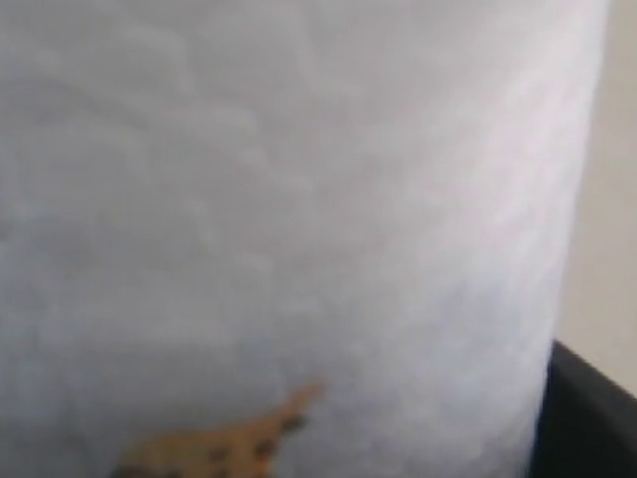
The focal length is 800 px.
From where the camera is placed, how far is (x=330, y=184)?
5.8cm

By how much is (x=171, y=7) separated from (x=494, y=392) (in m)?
0.052

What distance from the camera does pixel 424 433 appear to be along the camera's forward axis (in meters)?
0.077

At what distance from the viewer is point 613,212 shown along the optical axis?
34.0cm

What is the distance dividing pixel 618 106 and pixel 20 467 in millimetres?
361

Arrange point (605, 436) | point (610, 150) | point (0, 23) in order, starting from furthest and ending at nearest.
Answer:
point (610, 150), point (605, 436), point (0, 23)

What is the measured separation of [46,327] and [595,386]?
0.226 feet

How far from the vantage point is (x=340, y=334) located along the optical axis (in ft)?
0.217

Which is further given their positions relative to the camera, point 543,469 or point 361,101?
point 543,469

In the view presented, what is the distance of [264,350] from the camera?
0.064 meters

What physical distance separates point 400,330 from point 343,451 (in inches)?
0.49

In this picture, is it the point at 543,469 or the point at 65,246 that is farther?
the point at 543,469

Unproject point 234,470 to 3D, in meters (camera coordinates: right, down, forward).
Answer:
(-0.007, 0.020, 0.070)

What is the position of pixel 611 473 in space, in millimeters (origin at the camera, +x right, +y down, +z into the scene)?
(30, 24, 88)

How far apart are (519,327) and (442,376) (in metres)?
0.011

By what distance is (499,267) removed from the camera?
73 mm

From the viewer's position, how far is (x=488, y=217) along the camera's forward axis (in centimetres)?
6.9

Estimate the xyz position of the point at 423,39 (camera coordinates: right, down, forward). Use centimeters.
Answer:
(0.7, -1.4, 5.6)

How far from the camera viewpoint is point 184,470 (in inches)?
2.74

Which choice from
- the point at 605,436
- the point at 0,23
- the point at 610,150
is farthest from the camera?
the point at 610,150

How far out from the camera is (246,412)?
0.067 meters

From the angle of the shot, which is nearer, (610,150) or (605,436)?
(605,436)
